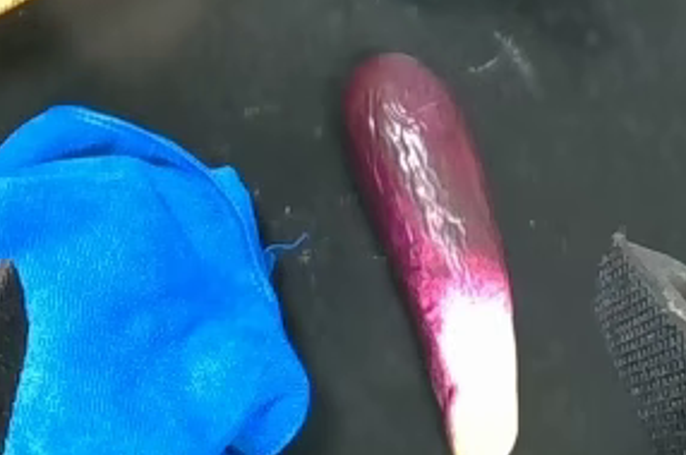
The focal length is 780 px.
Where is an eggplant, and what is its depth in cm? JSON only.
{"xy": [411, 140], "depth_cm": 27.2}
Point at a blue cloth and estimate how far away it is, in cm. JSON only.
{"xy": [164, 393], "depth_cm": 23.2}
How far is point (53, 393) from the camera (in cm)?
22.7
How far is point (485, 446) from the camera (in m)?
0.274
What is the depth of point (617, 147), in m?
0.327
